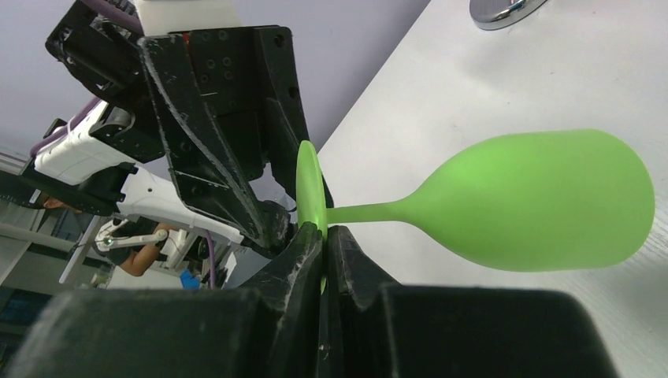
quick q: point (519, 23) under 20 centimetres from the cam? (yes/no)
No.
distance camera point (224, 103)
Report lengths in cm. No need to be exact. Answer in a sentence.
The distance from the camera to point (224, 103) is 21 centimetres.
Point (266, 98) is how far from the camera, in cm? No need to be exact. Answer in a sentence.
Point (266, 98) is at a depth of 22 centimetres.
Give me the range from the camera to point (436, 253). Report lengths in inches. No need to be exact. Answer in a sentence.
The depth of point (436, 253) is 17 inches.
